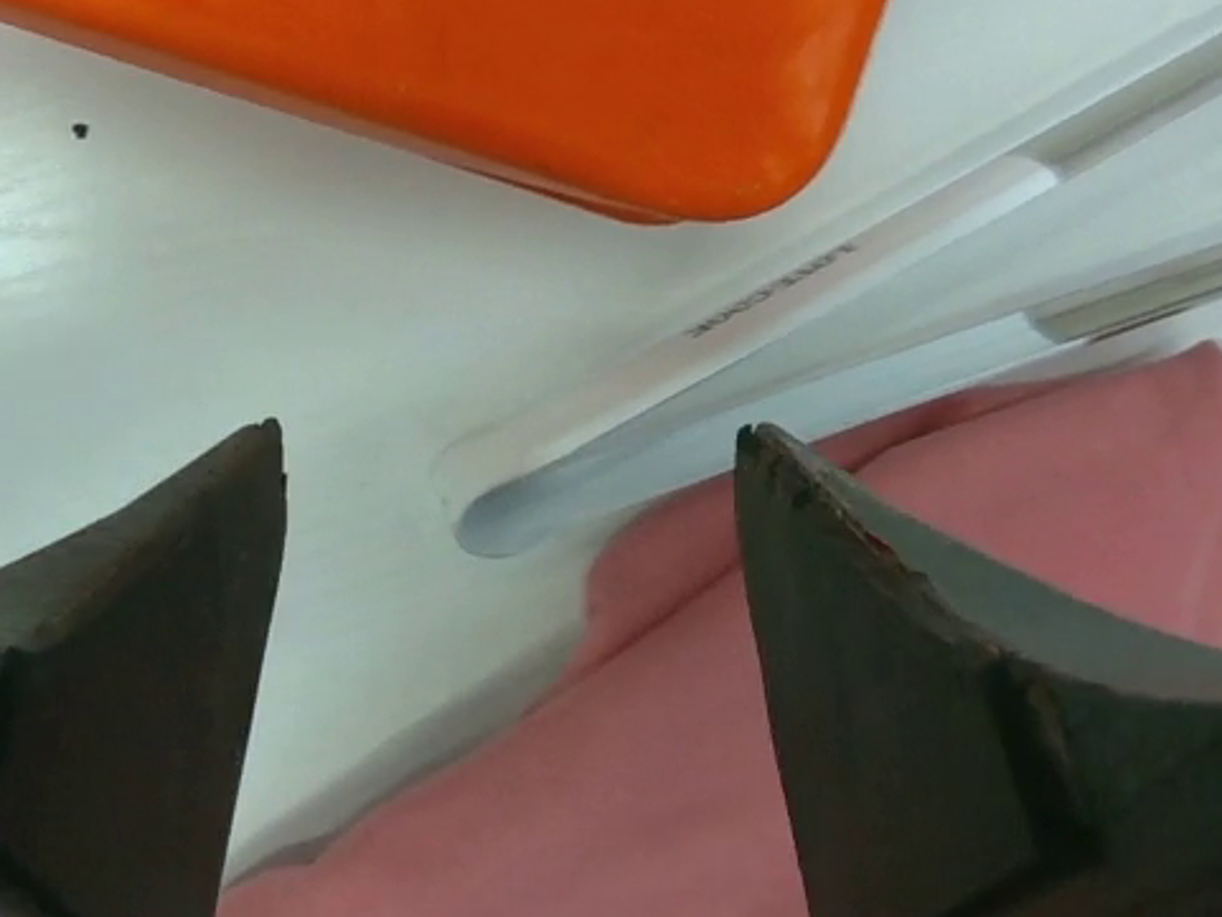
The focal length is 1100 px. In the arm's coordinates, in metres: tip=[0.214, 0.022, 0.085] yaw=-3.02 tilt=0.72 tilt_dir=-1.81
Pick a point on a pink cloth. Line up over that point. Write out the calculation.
Pink cloth: at (600, 824)
Spot straight below the gripper: (396, 321)
Gap right in the picture ≈ 0.035 m
Gap up in the picture ≈ -0.104 m
Picture right, in the arm's axes = (cos(yaw), sin(yaw)) = (cos(-3.02), sin(-3.02)) = (-0.993, -0.121)
Picture up, in the arm's axes = (-sin(yaw), cos(yaw)) = (0.121, -0.993)
Move = gap right × picture right + gap up × picture up = 0.035 × (-0.993, -0.121) + (-0.104) × (0.121, -0.993) = (-0.047, 0.099) m
Target = tip + move = (0.214, 0.022) + (-0.047, 0.099) = (0.167, 0.121) m
Distance to move = √((-0.047)² + 0.099²) = 0.110 m
Lined up before the move (within 0.02 m)? 0.110 ≥ 0.02, so no
